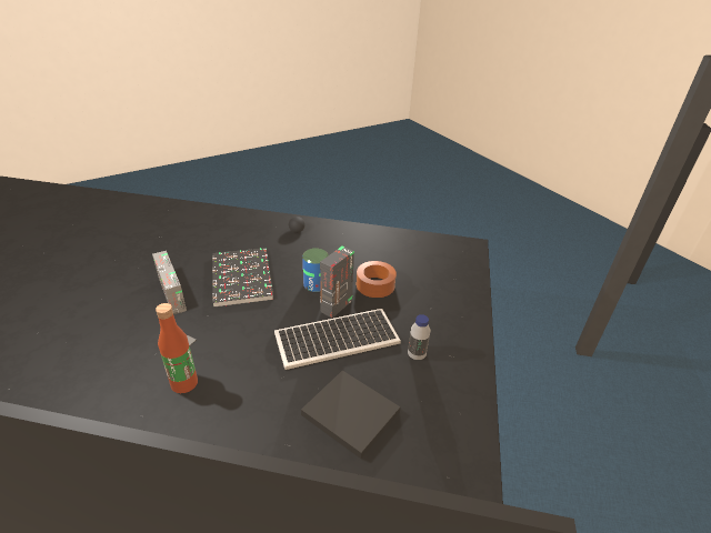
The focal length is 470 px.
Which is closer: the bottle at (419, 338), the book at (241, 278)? the bottle
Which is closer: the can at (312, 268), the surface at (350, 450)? the surface at (350, 450)
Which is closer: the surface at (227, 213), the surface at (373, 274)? the surface at (373, 274)
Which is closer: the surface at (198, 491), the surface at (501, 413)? the surface at (198, 491)
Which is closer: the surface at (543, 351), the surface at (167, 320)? the surface at (167, 320)
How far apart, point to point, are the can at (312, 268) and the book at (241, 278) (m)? 0.23 metres
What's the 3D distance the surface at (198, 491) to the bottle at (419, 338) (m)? 0.61 metres
